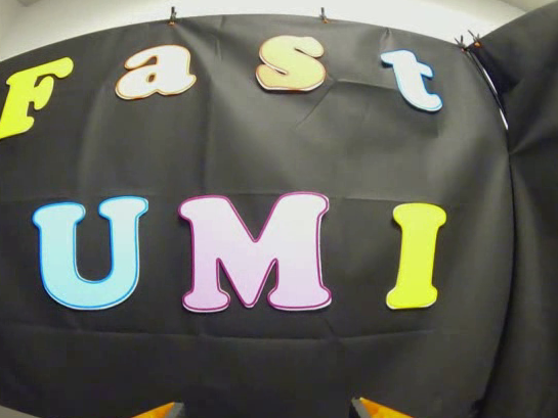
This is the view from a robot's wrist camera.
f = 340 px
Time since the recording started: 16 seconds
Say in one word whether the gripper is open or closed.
Open
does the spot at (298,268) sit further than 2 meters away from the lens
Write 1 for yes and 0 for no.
0
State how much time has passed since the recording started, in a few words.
16 seconds
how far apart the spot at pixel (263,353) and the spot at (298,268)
It's about 0.258 meters.
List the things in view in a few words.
Colourful letters, black sheet, orange-tipped gripper fingers
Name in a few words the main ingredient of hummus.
Chickpeas
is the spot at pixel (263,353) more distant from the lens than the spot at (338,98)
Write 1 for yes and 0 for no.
0
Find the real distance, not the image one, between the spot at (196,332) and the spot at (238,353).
About 0.120 meters.
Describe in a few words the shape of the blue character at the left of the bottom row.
A rounded capital U
